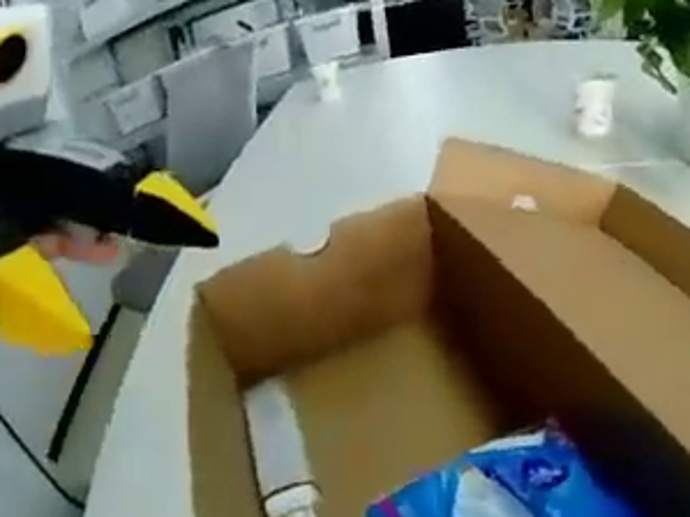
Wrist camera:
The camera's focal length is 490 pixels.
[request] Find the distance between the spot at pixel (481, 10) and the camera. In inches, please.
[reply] Approximately 189.1 inches
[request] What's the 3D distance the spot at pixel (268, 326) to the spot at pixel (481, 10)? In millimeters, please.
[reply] Approximately 5491 millimeters
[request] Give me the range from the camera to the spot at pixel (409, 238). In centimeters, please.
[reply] Approximately 30.4 centimeters
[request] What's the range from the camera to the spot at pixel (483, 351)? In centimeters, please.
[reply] Approximately 27.3 centimeters
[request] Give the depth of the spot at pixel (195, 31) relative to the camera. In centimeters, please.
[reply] Approximately 316.1 centimeters
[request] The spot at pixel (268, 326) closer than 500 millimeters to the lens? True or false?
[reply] True
